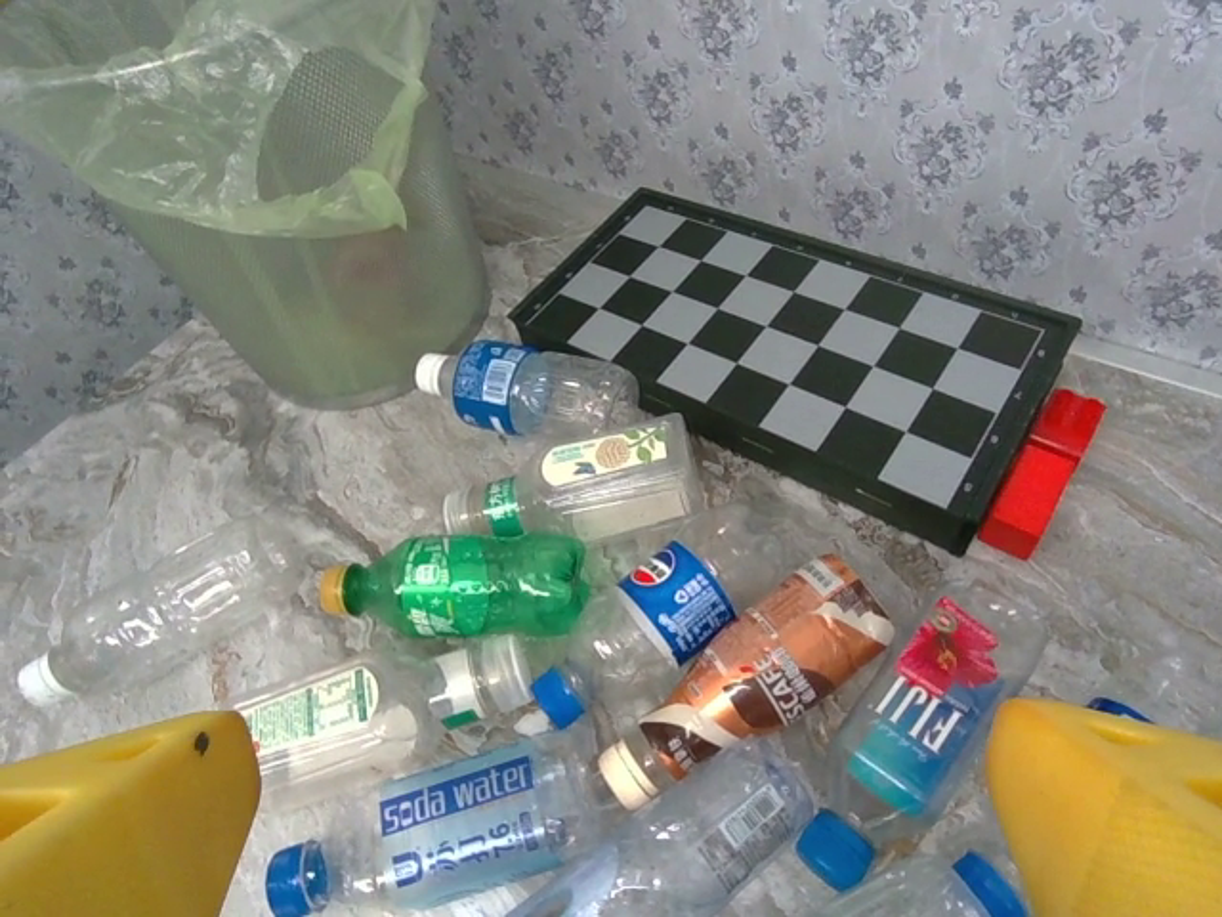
[request] Tallying items from right to left across the image, does the brown-labelled bottle at <764, 679> get tallied before the green bottle at <468, 583>? Format: JSON
[reply] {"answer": "yes"}
[request] If you edit the photo so the brown-labelled bottle at <764, 679> and the green bottle at <468, 583> trade places, would the brown-labelled bottle at <764, 679> then be on the right or left of the green bottle at <468, 583>? Format: JSON
[reply] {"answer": "left"}
